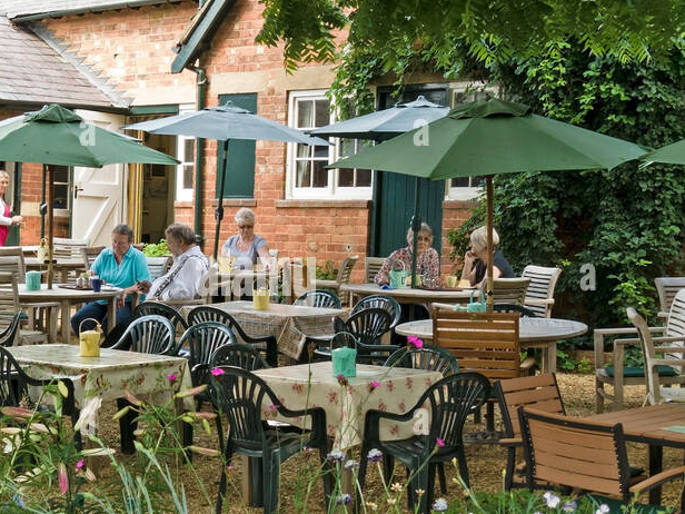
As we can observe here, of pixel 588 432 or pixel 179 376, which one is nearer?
pixel 588 432

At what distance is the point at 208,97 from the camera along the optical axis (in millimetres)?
18590

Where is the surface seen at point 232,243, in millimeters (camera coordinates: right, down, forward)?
(-1170, -147, 13545)

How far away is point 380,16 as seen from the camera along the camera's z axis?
7.24 metres

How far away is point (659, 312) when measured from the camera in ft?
40.1

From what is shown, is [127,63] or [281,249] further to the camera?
[127,63]

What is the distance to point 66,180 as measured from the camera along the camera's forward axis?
2088cm

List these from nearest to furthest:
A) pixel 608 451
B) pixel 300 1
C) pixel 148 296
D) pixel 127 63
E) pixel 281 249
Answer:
pixel 608 451, pixel 300 1, pixel 148 296, pixel 281 249, pixel 127 63

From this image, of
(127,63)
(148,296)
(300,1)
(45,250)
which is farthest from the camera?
(127,63)

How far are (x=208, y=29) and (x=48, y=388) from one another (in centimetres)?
1426

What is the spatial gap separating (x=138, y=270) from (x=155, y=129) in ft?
8.18

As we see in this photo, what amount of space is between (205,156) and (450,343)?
10472 mm

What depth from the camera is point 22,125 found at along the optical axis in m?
12.4

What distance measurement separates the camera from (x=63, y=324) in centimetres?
1192

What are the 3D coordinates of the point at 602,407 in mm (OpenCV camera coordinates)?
(2111, 1233, 10482)

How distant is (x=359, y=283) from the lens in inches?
630

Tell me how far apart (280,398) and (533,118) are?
315 centimetres

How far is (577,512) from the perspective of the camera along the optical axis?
15.4 ft

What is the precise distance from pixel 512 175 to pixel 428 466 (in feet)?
28.1

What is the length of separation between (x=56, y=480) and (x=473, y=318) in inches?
187

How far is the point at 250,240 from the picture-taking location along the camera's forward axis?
44.3 ft

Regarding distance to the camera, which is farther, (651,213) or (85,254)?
(85,254)

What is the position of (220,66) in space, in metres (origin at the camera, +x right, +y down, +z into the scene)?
(-1.76, -2.73, 18.38)
